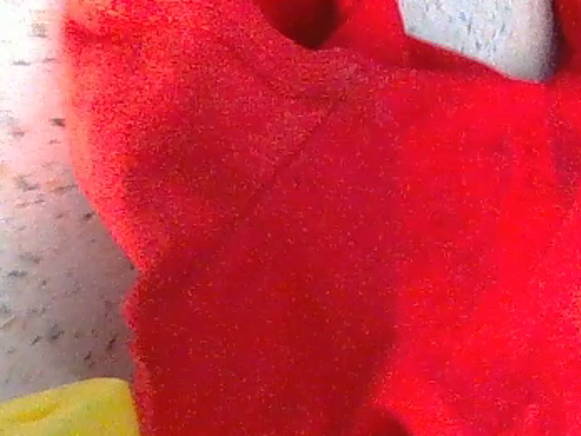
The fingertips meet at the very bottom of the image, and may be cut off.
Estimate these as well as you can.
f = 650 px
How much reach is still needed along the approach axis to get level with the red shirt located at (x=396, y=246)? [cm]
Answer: Estimated 5.6 cm.
